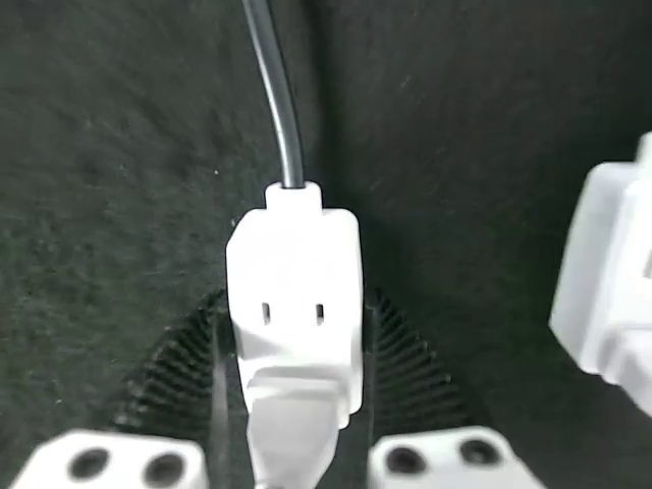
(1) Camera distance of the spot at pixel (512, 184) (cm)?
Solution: 12.3 cm
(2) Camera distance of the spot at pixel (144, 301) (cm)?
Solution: 13.4 cm
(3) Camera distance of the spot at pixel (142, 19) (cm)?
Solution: 10.7 cm
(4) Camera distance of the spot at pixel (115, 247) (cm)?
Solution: 12.8 cm
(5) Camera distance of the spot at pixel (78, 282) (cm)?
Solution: 13.3 cm
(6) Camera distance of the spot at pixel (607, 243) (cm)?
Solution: 11.2 cm
